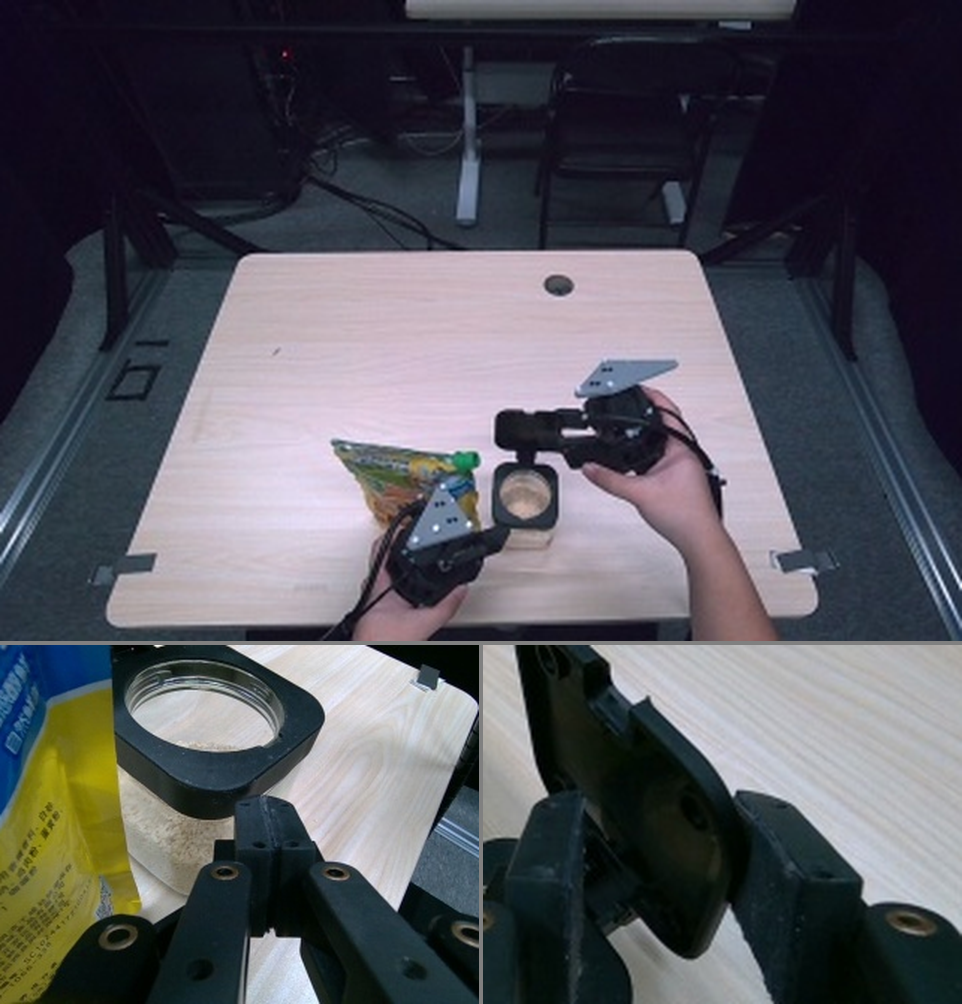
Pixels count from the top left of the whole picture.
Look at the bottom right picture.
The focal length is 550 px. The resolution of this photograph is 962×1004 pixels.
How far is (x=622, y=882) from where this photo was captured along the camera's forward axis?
14.9 centimetres

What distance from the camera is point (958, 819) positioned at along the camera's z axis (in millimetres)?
288

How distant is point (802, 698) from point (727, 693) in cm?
4.2

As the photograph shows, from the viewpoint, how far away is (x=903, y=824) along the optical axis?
284mm

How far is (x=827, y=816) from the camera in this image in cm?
28.1

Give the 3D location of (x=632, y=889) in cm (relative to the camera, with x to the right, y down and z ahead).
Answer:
(-2.5, 1.8, 14.7)

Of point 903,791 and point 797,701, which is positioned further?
point 797,701

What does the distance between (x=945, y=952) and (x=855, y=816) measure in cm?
21.6

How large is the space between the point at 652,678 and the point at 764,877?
248mm

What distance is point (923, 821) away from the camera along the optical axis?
285 millimetres

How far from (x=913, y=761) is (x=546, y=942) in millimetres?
263

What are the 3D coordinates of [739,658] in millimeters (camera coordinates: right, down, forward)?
(9, -98, 327)

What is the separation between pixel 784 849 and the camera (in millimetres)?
84

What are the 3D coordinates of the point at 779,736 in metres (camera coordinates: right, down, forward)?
(0.029, -0.047, 0.302)

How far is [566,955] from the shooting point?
2.91 inches

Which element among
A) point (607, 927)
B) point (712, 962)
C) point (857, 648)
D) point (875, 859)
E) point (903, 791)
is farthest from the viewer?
point (857, 648)

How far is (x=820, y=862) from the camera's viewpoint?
81mm

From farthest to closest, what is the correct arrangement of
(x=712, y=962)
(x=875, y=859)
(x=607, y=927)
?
(x=875, y=859) > (x=712, y=962) > (x=607, y=927)

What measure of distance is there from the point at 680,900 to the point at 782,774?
17.0 centimetres

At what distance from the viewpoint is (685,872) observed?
0.10 metres

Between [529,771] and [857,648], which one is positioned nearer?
[529,771]

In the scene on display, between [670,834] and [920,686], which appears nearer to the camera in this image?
[670,834]

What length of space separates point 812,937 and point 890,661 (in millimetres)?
292
